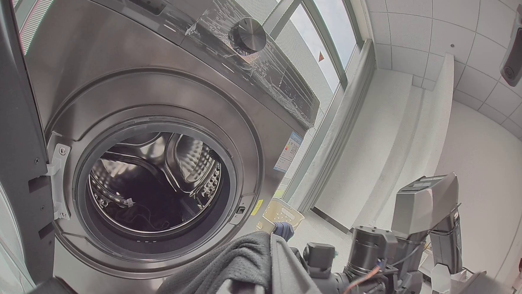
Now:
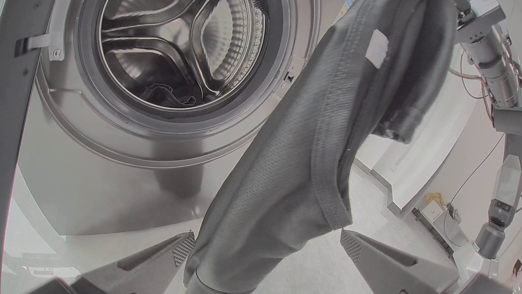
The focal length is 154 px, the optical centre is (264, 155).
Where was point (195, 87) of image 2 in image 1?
[171, 190]
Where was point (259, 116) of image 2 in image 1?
[220, 236]
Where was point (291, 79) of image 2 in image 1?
[243, 210]
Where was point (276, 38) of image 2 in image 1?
[227, 185]
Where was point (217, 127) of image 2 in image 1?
[187, 251]
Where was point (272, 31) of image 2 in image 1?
[224, 177]
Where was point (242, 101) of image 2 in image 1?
[205, 231]
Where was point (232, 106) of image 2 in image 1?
[198, 233]
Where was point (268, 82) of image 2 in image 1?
[224, 217]
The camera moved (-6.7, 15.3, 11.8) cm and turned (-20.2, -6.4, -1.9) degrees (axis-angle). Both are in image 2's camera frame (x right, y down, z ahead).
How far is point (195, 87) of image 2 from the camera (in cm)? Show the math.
In image 1: (171, 190)
Lens distortion: too large to triangulate
Estimated depth ≈ 45.3 cm
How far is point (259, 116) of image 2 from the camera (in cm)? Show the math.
In image 1: (220, 236)
Lens distortion: too large to triangulate
Estimated depth ≈ 32.5 cm
